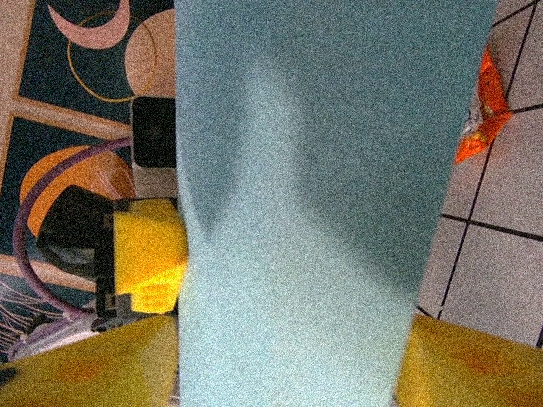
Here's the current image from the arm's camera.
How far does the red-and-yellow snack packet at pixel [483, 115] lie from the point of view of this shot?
11.7 in
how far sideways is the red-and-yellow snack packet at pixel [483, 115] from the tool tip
Right 7.3 in
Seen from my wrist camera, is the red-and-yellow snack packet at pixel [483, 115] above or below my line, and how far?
Up 0.5 in
